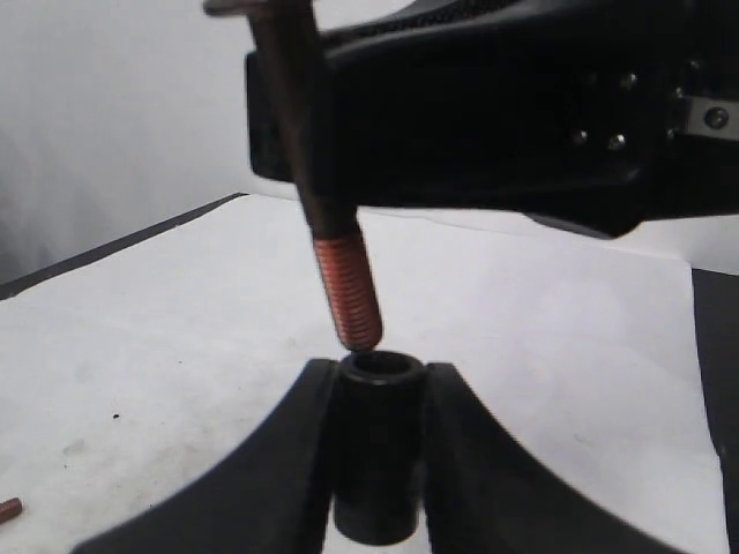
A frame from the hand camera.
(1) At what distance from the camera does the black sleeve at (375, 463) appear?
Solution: It's about 4.2 inches away.
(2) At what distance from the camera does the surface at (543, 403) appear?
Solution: It's about 15.6 inches away.
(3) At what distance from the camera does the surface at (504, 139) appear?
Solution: It's about 4.0 inches away.
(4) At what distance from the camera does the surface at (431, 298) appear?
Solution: It's about 21.5 inches away.
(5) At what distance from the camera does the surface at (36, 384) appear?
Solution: It's about 16.5 inches away.
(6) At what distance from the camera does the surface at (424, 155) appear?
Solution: It's about 3.8 inches away.
